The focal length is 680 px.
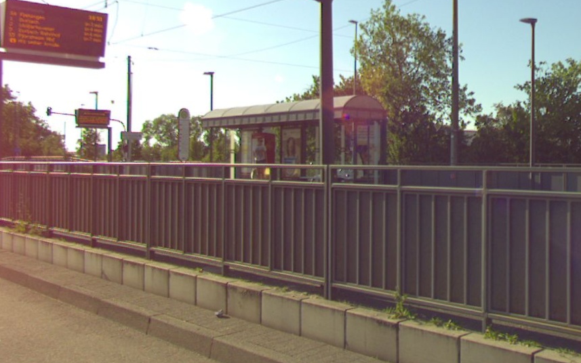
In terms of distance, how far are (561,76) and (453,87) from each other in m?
6.12

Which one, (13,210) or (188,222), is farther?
(13,210)

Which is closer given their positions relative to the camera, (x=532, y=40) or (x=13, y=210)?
(x=13, y=210)

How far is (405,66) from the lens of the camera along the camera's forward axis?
4366 centimetres

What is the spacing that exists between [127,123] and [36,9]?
61.2 metres

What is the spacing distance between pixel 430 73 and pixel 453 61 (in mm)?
3322

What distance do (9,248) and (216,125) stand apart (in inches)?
627

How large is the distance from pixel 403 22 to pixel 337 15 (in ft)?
126

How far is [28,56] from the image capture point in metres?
12.2

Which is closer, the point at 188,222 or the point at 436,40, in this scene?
the point at 188,222

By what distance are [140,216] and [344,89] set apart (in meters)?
39.8

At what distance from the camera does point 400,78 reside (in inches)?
1640

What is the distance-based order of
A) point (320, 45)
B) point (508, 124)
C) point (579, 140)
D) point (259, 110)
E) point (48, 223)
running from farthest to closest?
point (508, 124) > point (579, 140) > point (259, 110) > point (48, 223) > point (320, 45)

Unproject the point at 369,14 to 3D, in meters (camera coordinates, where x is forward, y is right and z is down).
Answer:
(40.39, 4.84, -9.83)

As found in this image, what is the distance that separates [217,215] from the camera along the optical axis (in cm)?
610

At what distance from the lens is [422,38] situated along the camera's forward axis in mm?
38640

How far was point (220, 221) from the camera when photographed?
607cm

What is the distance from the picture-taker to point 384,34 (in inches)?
1698

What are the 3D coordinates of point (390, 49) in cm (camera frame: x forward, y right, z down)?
(3944, 594, -762)

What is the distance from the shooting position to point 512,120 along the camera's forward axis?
42624mm

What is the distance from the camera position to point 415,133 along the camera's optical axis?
3901 cm

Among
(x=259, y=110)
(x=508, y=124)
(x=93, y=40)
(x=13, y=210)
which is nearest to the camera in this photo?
(x=13, y=210)

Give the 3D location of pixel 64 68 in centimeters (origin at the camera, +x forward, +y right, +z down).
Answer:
(1285, -392, -198)
